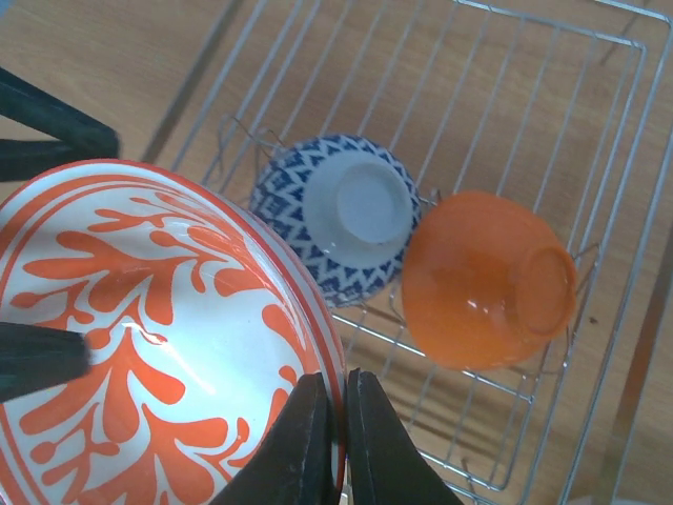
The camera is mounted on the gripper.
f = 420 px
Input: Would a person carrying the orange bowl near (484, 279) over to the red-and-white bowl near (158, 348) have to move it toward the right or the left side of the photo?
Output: Left.
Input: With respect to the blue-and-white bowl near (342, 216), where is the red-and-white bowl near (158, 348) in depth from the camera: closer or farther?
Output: Closer.
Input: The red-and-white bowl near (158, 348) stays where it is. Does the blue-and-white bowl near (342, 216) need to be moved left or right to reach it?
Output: Left.
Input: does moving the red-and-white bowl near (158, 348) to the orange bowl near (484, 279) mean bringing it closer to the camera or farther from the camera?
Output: Farther.
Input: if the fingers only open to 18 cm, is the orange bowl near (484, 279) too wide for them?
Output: No.
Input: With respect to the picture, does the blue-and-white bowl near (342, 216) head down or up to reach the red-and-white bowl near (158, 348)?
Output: Down.
